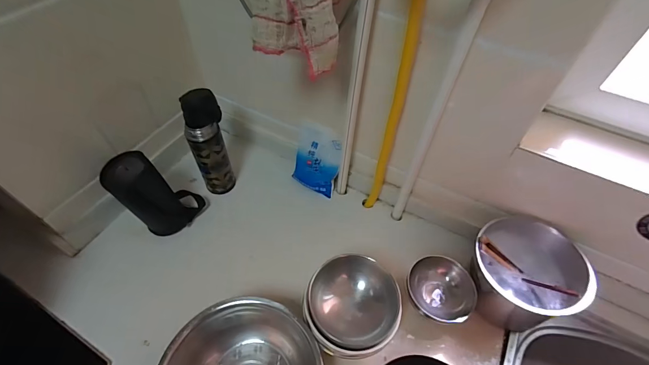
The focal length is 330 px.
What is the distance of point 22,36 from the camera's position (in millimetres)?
518

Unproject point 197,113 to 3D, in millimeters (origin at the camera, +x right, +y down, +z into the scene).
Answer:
(-236, -127, 609)

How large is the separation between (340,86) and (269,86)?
35.0 centimetres

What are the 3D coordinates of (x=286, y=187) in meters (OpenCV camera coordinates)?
(-0.088, 0.013, 0.769)

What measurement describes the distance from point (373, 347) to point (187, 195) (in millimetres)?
492

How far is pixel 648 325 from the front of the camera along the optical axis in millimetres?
614

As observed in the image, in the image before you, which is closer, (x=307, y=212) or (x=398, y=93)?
(x=398, y=93)

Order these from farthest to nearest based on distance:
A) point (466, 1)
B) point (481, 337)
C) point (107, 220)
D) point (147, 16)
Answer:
point (147, 16) → point (107, 220) → point (481, 337) → point (466, 1)

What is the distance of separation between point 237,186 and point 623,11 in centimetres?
71.7

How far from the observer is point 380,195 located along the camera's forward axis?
748 millimetres

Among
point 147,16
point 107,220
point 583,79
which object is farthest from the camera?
point 147,16

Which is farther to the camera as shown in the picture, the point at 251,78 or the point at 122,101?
the point at 251,78

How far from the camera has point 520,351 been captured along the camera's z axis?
57.9 cm

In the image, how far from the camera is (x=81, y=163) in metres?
0.620

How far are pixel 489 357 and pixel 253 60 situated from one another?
82.7 cm

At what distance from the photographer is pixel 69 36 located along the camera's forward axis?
0.597m

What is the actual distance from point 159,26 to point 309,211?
0.573m

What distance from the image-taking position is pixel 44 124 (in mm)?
555

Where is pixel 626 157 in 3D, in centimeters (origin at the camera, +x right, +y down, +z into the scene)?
(47.1, -3.9, 51.3)

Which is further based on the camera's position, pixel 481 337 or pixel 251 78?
pixel 251 78

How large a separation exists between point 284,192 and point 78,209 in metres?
0.402

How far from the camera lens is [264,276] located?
0.724 m

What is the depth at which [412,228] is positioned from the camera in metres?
0.724
